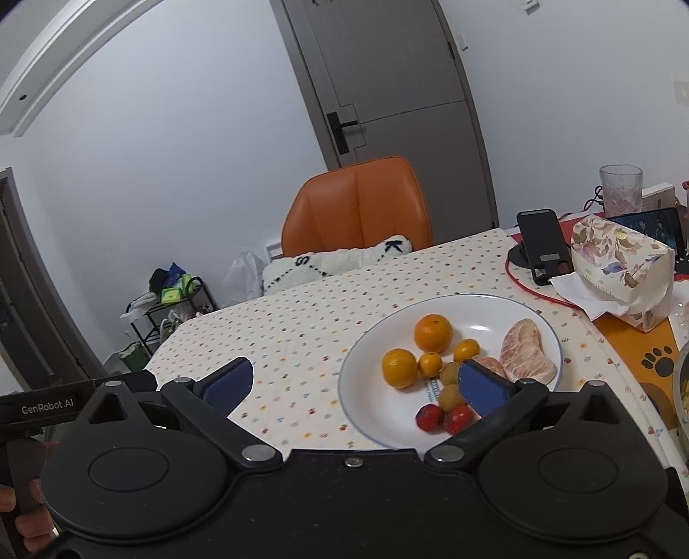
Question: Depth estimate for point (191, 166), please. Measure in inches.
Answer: 63.7 in

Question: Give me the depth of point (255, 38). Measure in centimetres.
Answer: 130.8 cm

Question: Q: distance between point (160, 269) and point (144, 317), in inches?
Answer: 18.8 in

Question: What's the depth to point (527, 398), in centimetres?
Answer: 7.5 cm

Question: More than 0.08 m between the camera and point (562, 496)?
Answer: No

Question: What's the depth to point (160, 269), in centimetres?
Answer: 180.1 cm

